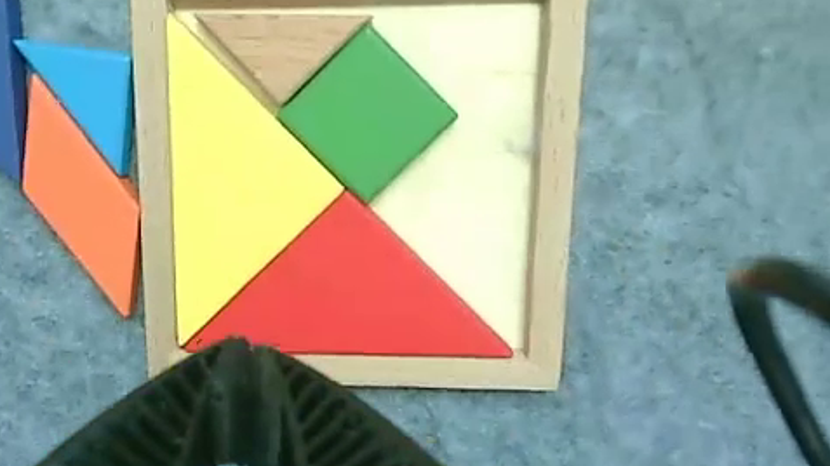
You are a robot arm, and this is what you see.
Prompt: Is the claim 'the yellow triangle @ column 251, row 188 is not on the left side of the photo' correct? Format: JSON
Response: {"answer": "no"}

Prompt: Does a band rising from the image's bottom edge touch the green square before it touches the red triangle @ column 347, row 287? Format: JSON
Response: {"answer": "no"}

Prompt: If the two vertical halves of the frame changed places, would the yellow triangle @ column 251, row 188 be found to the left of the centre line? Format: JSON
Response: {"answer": "no"}

